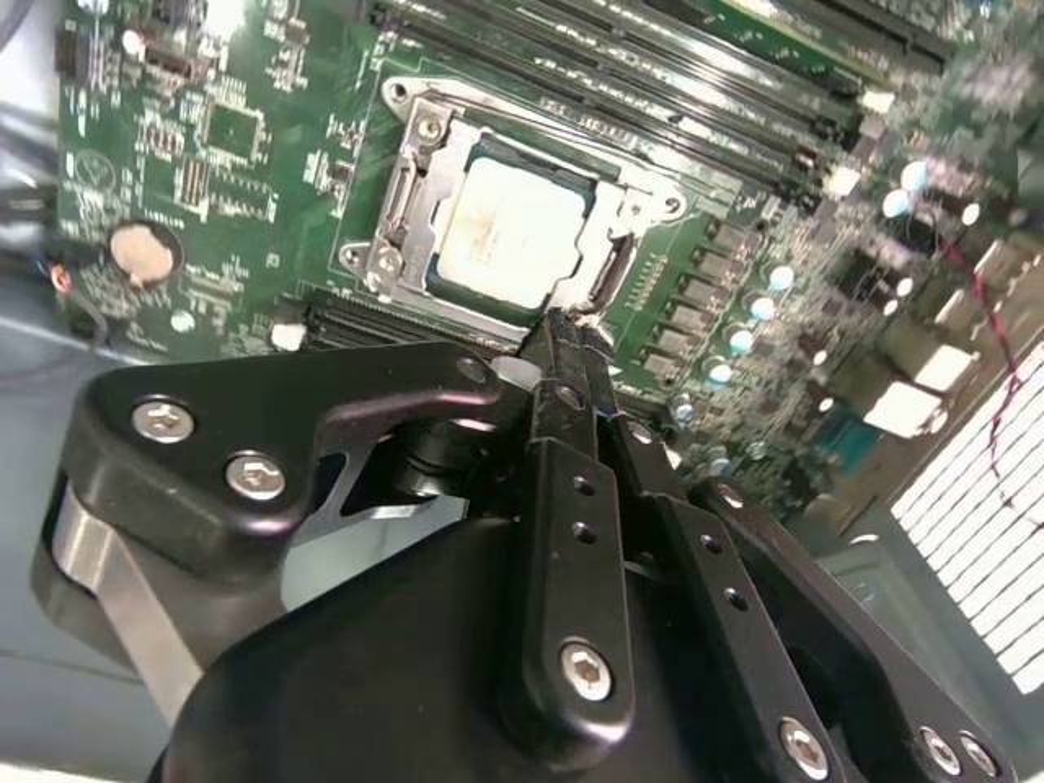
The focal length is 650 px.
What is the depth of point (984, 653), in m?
0.187
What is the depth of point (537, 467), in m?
0.093
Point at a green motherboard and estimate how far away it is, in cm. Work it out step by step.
Position in the image: (777, 142)
Edges: (101, 250), (937, 250)
Span in the image = 937 - 101 = 836 px
Physical span ≈ 27.7 cm
Distance = focal length · physical span / span in the image = 650 · 27.7 / 836 = 21.5 cm
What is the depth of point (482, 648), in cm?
6.8
